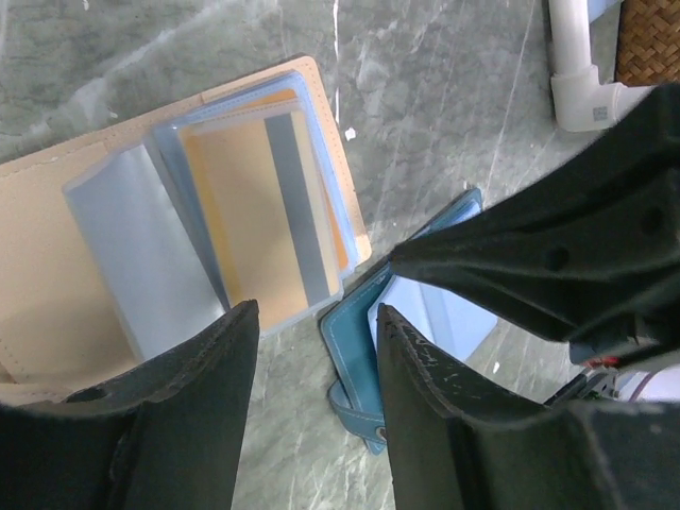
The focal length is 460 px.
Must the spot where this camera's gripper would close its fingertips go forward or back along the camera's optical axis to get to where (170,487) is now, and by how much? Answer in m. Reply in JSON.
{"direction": "back", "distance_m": 0.079}

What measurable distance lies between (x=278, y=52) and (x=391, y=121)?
0.258 feet

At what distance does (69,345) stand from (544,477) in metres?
0.164

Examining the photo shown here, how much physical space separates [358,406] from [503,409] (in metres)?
0.198

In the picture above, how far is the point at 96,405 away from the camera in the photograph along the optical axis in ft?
0.218

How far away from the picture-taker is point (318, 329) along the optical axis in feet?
0.778

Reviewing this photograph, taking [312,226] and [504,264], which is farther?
[312,226]

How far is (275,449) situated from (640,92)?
35.6 centimetres

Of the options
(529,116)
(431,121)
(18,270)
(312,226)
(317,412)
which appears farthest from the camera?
(529,116)

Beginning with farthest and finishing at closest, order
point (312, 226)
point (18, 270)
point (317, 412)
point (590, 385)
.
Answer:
point (590, 385), point (317, 412), point (312, 226), point (18, 270)

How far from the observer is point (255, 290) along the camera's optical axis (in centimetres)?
19.3

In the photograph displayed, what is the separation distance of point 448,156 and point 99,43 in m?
0.207

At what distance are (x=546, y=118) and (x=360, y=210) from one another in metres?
0.226

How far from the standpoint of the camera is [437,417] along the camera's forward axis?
64mm

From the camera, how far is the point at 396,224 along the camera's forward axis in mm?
269

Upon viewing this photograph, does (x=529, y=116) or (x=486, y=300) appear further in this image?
(x=529, y=116)

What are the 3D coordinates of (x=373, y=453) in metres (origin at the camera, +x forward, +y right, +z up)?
(0.275, 0.020, -0.119)

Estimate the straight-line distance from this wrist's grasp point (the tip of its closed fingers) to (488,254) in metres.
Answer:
0.067

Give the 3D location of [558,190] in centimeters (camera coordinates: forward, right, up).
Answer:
(15.1, 7.2, 2.1)

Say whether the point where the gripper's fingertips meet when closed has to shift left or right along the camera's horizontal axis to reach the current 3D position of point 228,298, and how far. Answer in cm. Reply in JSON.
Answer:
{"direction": "left", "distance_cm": 3.8}

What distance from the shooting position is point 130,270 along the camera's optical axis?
0.537 feet

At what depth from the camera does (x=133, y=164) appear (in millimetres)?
158

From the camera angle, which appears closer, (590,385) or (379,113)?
(379,113)

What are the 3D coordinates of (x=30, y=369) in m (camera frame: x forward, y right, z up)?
(0.151, -0.104, -0.038)

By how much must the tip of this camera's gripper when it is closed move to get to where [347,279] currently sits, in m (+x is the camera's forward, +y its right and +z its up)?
(0.098, 0.012, 0.005)

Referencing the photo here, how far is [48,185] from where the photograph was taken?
0.147 meters

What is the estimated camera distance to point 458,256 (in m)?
0.177
